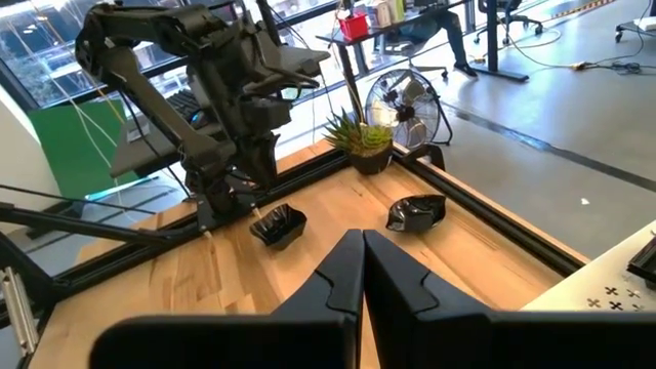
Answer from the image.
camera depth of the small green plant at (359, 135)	26.3 inches.
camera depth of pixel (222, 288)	21.4 inches.
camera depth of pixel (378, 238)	3.8 inches.
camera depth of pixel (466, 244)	18.8 inches.
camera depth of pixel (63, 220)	23.0 inches.
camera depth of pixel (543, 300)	8.8 inches.
